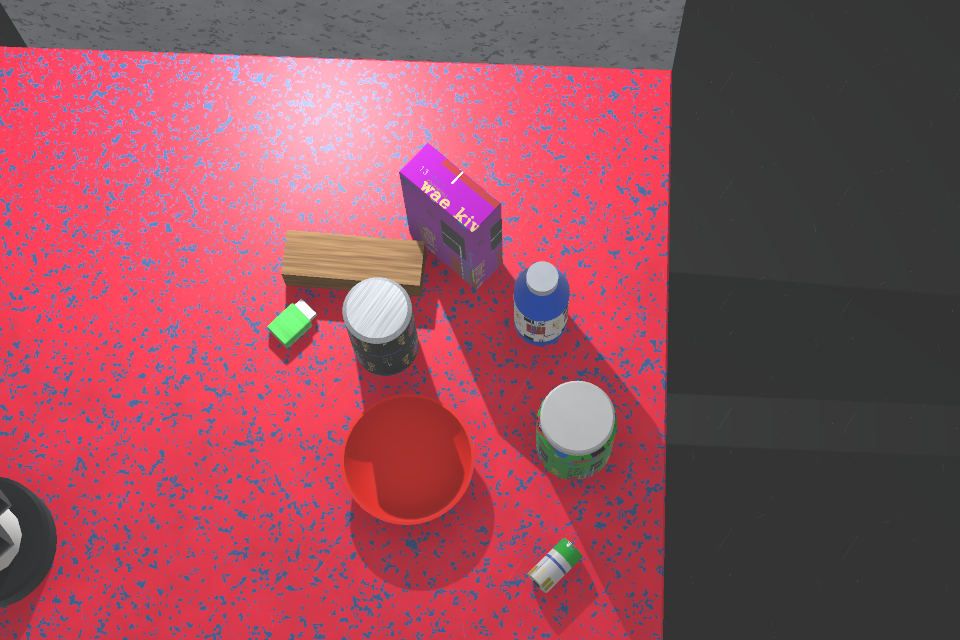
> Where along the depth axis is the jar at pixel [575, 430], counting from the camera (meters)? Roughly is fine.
1.5 m
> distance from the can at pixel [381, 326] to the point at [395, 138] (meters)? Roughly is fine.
0.3 m
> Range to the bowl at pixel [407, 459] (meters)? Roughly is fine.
1.6 m
